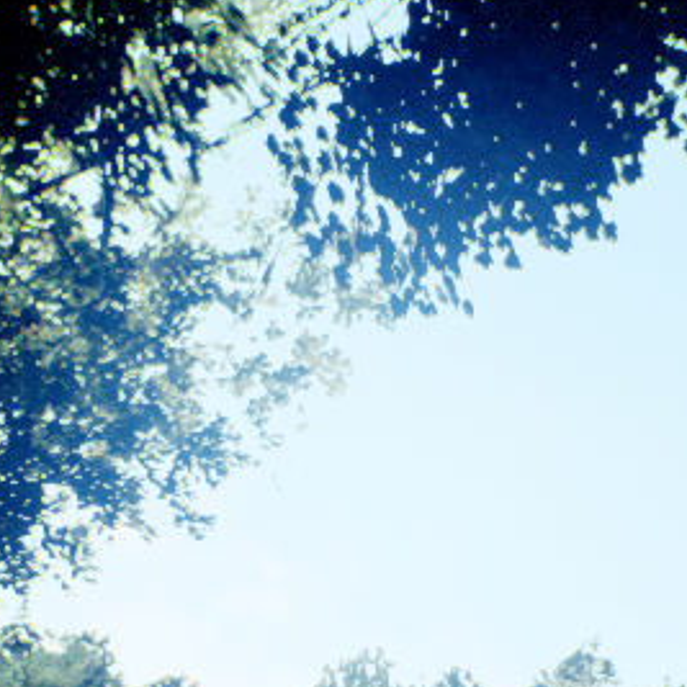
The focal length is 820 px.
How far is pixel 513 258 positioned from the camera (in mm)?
10346

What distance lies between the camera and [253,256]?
23902mm

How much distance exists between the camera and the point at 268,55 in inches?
465

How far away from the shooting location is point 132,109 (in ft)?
43.1

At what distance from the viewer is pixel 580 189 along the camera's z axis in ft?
31.1

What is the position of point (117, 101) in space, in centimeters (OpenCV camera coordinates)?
(-275, -287, 1129)

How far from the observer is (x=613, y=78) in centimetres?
1043

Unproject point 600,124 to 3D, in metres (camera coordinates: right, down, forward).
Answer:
(3.09, -2.50, 10.18)

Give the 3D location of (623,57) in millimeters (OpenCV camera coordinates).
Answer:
(3363, -3275, 10297)

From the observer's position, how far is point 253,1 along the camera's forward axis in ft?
48.9

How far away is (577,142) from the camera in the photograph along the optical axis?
1090 centimetres

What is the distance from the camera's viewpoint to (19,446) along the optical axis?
76.5 ft
